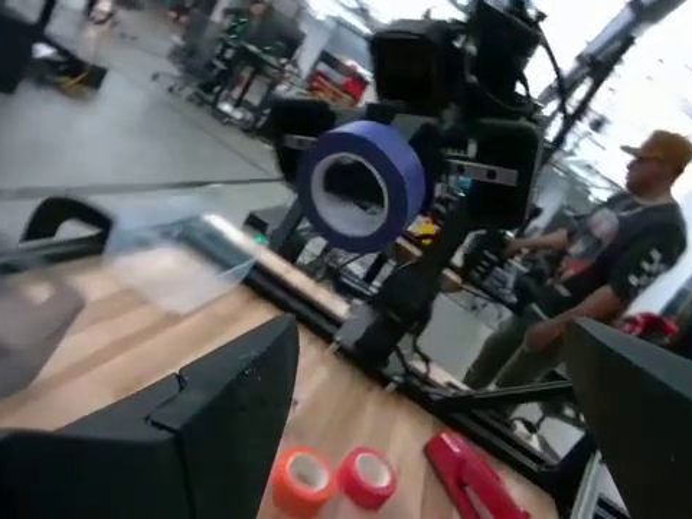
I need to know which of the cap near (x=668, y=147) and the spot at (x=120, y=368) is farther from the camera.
cap near (x=668, y=147)
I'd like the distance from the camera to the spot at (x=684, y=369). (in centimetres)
7.2
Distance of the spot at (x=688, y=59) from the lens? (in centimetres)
368.3
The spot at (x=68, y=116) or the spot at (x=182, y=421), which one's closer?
spot at (x=182, y=421)
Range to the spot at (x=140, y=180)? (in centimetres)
337.2
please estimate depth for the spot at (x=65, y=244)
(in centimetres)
58.0
